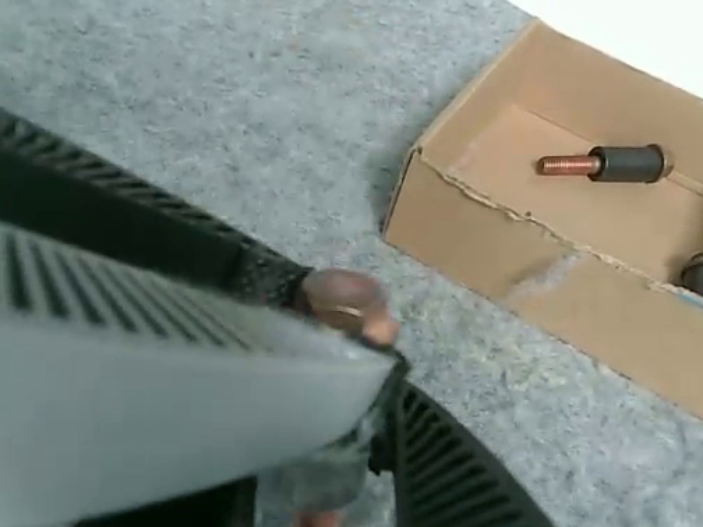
- range to the spot at pixel (410,193) (cm): 25
- camera depth of the spot at pixel (540,38) (cm): 33
- the spot at pixel (173,524)/the spot at pixel (410,6) farther from lens: spot at pixel (410,6)
- how much farther the spot at pixel (636,50) is than the spot at pixel (501,96) (cm): 9
- the spot at pixel (505,85) depth (from camera) (cm): 33
- 3D distance between the spot at pixel (540,38) and the spot at pixel (410,6) (cm): 12
